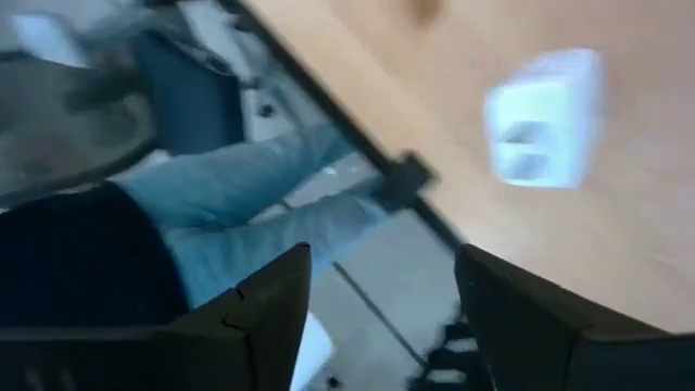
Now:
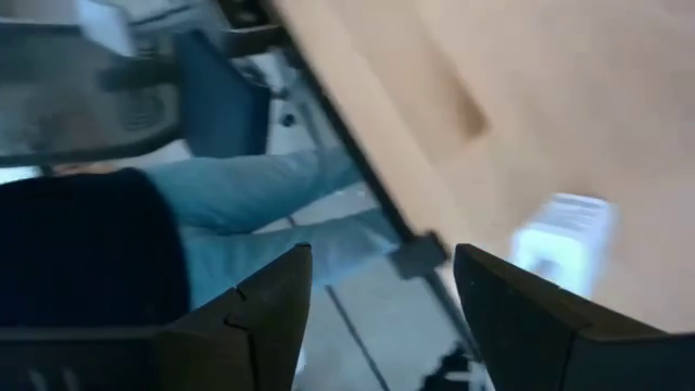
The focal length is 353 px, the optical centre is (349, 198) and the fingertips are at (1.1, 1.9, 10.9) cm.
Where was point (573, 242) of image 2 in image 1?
[555, 87]
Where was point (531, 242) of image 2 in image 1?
[509, 112]
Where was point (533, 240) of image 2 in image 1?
[511, 107]
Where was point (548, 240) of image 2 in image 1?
[527, 95]
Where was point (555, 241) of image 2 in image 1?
[534, 94]
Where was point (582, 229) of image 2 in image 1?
[565, 73]
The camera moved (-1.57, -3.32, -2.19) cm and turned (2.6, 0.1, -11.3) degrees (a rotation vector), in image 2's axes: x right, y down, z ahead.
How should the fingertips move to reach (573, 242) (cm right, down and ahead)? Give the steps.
In image 1: (555, 87)
Lens distortion: small
With the camera's turn undone = (555, 87) rotated by (-2.6, -0.1, 11.3) degrees = (568, 146)
Parallax in y = 146 - 242 = -96 px
Pixels from centre = 146 - 198 = -52 px
Depth = (focal length × move down - pixels from centre × move ahead) / parallax = (353 × (-3.32) - (-52) × (-2.19)) / (-96) = (-1171.96 - 113.88) / (-96) = -1285.84 / (-96) = 13.4 cm
Right of the camera ≈ 8.7 cm
Down from the camera ≈ 1.7 cm
Offset = (right, down, depth) - fingertips = (8.7, 1.7, 13.4) - (1.1, 1.9, 10.9) = (7.6, -0.2, 2.5) cm
Is that point where the fingertips would close? no
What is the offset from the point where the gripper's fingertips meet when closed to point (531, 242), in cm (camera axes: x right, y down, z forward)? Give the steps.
In image 1: (509, 112)
Lens distortion: small
With the camera's turn undone = (509, 112) rotated by (-2.6, -0.1, 11.3) degrees = (519, 161)
Parallax in y = 161 - 242 = -81 px
Pixels from centre = 161 - 198 = -37 px
Depth = (focal length × move down - pixels from centre × move ahead) / parallax = (353 × (-3.32) - (-37) × (-2.19)) / (-81) = (-1171.96 - 81.03) / (-81) = -1252.99 / (-81) = 15.5 cm
Right of the camera = (x - centre x) × depth / focal length = (531 - 349) × 15.5 / 353 = 8.0 cm
Down from the camera = (y - centre y) × depth / focal length = (242 - 198) × 15.5 / 353 = 1.9 cm
Offset = (right, down, depth) - fingertips = (8.0, 1.9, 15.5) - (1.1, 1.9, 10.9) = (6.9, 0.0, 4.6) cm
Is that point where the fingertips would close? no
